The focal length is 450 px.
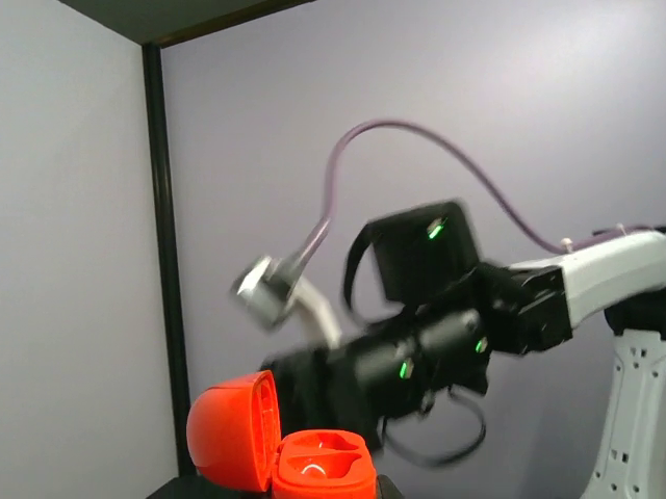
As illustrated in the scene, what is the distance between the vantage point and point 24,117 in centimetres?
70.1

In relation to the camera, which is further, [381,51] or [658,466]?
[381,51]

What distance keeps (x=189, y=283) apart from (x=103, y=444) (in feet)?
1.146

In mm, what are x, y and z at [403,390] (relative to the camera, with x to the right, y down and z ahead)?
(41, 83, 266)

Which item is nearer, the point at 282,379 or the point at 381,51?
the point at 282,379

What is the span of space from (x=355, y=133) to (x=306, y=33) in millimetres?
226

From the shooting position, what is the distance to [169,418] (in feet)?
3.178

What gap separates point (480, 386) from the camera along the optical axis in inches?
12.38

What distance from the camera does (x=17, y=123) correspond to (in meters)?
0.690

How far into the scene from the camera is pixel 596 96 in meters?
0.699

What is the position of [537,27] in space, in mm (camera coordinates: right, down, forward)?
(325, -354, 725)

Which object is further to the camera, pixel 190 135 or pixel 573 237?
pixel 190 135

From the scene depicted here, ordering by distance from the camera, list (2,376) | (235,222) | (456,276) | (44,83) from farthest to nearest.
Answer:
(235,222) → (44,83) → (2,376) → (456,276)

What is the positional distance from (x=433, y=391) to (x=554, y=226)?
0.547m

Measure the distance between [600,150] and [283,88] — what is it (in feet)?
1.854

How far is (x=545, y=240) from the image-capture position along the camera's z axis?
73.4cm

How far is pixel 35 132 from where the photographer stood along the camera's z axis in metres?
0.720

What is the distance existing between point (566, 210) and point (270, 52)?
2.027ft

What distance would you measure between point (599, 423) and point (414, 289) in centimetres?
61.5

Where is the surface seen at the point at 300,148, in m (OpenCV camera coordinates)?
(-0.064, -0.197, 0.880)

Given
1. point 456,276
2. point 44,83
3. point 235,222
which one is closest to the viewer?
point 456,276

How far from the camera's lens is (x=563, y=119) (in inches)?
28.26

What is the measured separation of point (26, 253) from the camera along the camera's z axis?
0.693 meters
